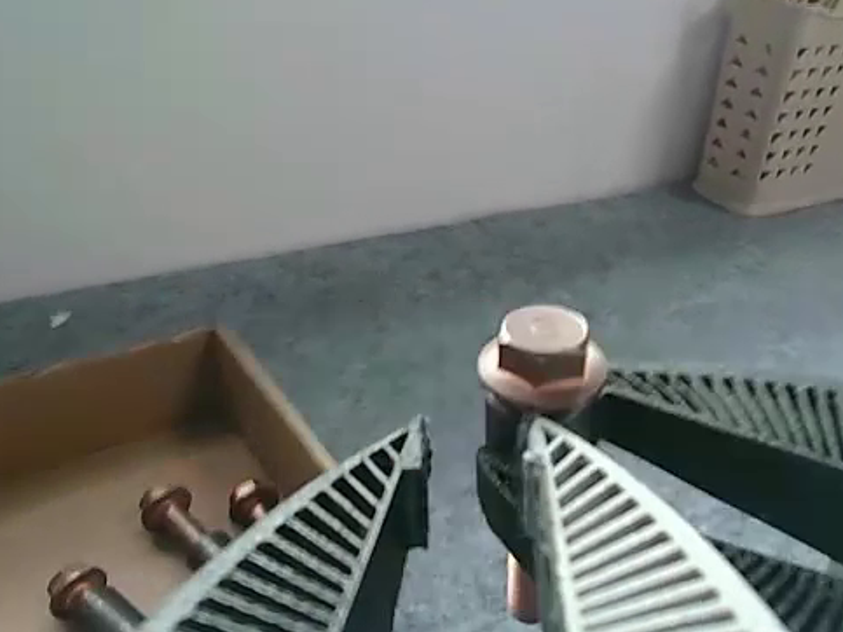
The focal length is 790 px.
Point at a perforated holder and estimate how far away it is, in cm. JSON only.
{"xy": [808, 72], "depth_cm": 56.7}
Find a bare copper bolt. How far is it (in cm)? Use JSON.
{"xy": [253, 496], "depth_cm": 31.1}
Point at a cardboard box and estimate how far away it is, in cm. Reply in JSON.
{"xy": [21, 474], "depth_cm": 33.3}
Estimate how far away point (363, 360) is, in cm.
42.3
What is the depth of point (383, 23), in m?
0.461
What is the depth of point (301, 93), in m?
0.460
